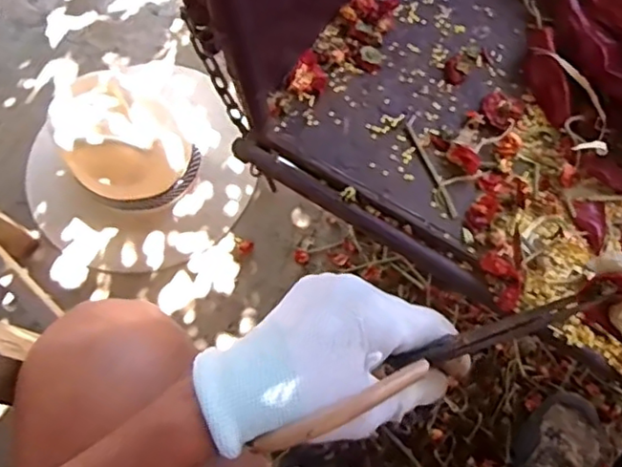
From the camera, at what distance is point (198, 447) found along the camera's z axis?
0.999ft

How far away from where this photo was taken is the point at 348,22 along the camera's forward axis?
0.492m

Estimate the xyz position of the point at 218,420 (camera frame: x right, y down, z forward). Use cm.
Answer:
(-4.2, 8.7, 29.5)

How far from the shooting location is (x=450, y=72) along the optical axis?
468mm

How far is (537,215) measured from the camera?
1.362ft

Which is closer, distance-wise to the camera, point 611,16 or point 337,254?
point 611,16

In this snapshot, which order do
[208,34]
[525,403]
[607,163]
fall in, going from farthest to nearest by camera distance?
[525,403]
[607,163]
[208,34]

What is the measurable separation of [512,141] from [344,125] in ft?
0.414

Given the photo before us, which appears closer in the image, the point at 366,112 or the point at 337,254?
the point at 366,112

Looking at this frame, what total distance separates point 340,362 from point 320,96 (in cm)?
24.5

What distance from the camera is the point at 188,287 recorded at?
0.844 meters

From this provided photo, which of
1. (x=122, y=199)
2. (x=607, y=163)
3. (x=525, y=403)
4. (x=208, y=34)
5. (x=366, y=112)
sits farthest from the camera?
(x=122, y=199)

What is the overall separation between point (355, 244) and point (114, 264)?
335 mm

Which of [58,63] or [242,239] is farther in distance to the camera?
[58,63]

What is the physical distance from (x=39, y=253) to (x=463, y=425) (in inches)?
24.37

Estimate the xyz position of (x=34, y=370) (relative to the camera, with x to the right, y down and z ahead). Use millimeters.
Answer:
(-166, 82, 389)

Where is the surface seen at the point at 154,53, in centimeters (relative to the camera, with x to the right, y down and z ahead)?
(-24.6, -28.9, 98.2)

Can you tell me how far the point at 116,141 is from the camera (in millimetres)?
791

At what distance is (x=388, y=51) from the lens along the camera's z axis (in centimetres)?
48.4

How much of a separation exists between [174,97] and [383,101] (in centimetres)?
54.7

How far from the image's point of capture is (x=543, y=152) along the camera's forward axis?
43.3cm

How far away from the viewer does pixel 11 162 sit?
3.123 ft

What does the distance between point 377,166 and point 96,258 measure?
55.4 centimetres
